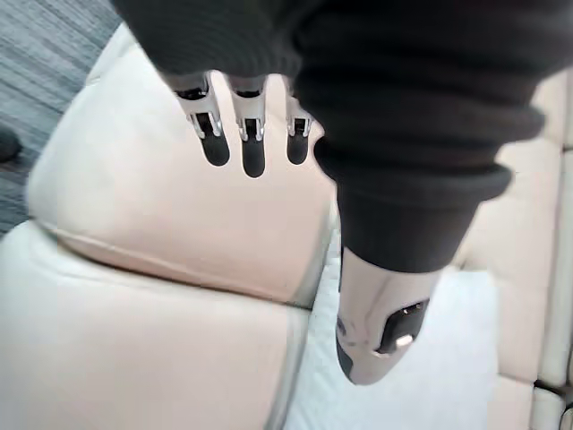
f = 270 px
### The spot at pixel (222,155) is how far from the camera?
16.5 cm

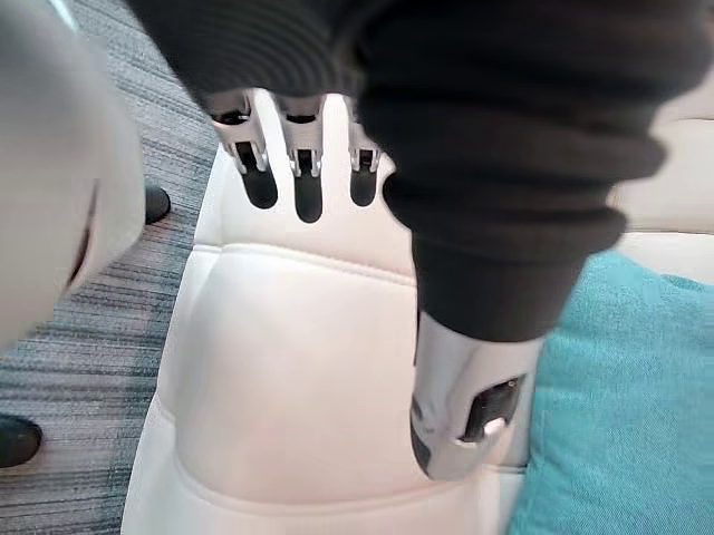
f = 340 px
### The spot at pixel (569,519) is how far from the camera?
32.6 cm

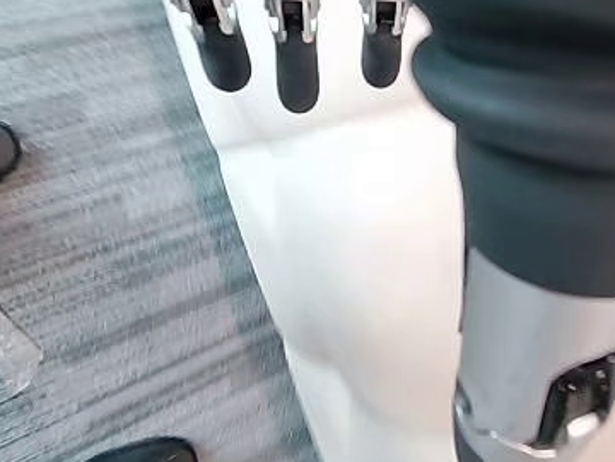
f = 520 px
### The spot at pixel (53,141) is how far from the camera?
59.8 cm

